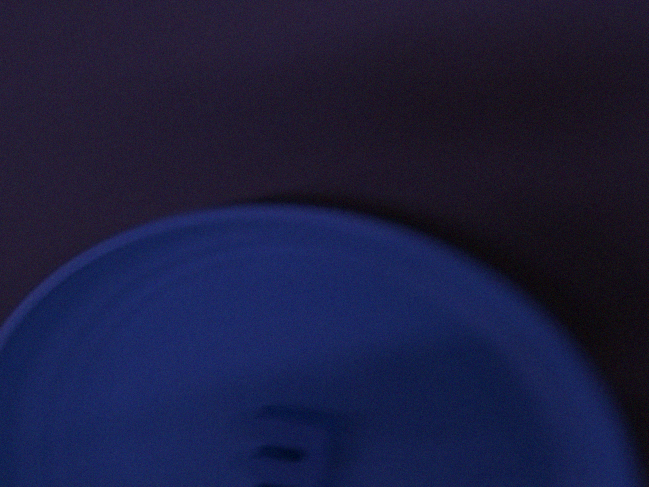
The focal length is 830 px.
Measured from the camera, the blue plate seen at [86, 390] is 26 centimetres away.
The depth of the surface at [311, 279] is 23 centimetres.
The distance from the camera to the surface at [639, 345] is 23 centimetres.
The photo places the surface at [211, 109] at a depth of 23 centimetres.
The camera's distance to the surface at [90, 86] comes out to 24 centimetres.
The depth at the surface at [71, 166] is 25 centimetres.
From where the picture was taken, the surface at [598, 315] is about 23 centimetres away.
